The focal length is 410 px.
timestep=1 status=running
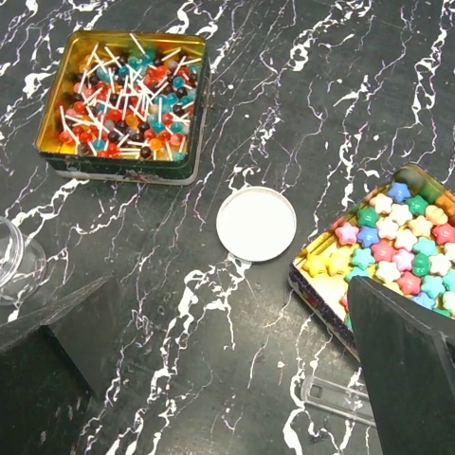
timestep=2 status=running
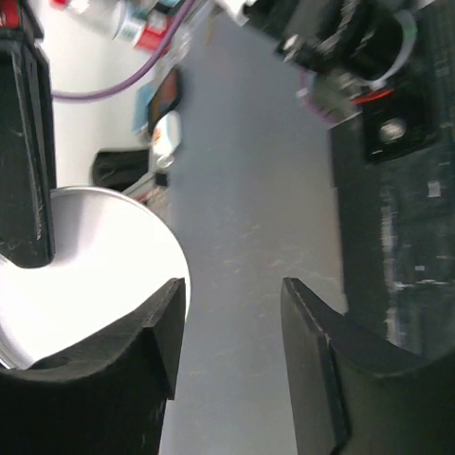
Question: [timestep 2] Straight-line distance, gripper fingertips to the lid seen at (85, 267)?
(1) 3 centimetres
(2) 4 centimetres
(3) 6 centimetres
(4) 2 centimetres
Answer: (3)

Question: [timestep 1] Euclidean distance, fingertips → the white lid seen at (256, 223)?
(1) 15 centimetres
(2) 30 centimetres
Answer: (2)

